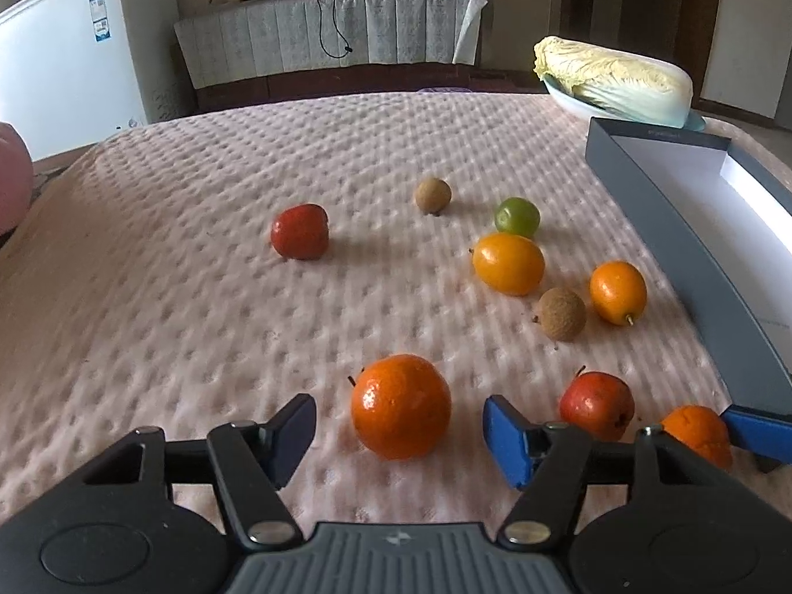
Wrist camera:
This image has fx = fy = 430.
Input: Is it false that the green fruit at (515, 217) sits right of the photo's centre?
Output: no
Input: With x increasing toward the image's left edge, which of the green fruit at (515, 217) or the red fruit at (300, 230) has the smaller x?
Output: the green fruit
